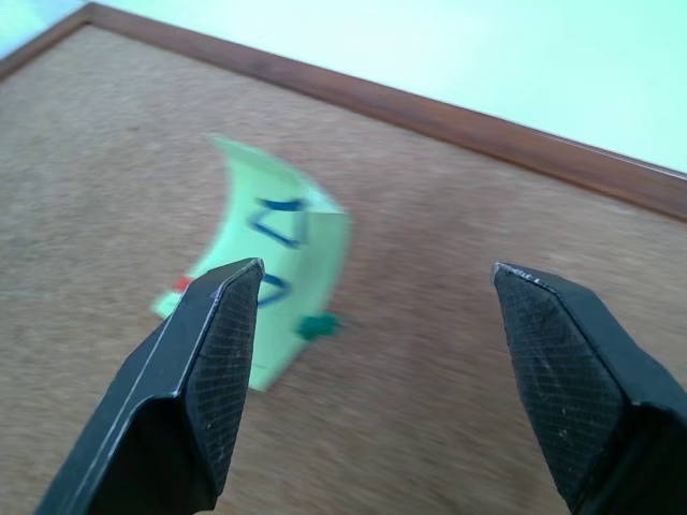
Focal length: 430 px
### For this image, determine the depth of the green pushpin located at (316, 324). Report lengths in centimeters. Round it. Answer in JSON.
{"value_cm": 14}

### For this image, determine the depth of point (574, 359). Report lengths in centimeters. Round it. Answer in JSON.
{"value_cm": 7}

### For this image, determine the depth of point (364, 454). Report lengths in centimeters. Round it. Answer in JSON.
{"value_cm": 12}

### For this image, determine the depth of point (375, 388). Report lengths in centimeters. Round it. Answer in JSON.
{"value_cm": 13}

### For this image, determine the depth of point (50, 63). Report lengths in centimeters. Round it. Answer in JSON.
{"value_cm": 27}

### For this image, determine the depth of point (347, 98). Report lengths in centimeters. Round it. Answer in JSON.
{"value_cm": 21}

